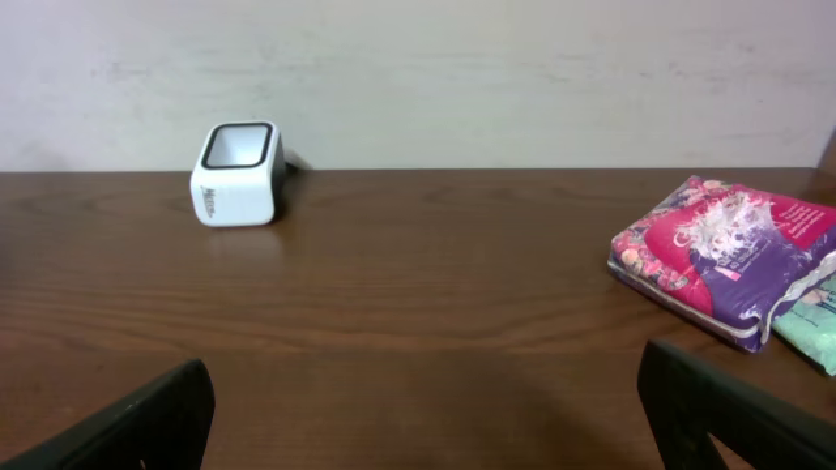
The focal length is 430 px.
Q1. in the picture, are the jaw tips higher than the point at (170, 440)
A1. yes

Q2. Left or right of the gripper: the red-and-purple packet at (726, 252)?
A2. right

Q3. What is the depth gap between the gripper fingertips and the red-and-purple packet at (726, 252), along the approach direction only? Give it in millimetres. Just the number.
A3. 207

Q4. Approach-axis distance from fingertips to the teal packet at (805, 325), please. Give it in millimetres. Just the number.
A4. 179

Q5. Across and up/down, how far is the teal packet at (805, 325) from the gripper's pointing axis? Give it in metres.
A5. right by 0.282, then down by 0.116

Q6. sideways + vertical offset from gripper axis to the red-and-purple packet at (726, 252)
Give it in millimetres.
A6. right by 230, then down by 71

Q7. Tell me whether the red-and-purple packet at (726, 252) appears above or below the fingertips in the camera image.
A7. above

